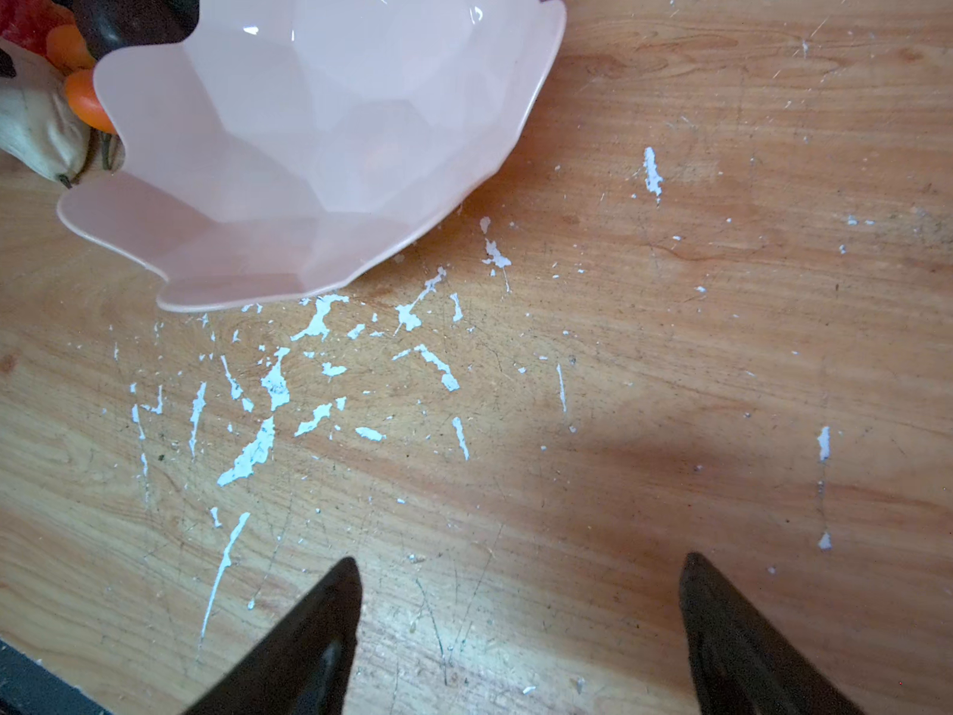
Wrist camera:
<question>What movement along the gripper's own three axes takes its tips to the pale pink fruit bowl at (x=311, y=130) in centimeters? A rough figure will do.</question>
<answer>left by 13 centimetres, up by 9 centimetres and forward by 23 centimetres</answer>
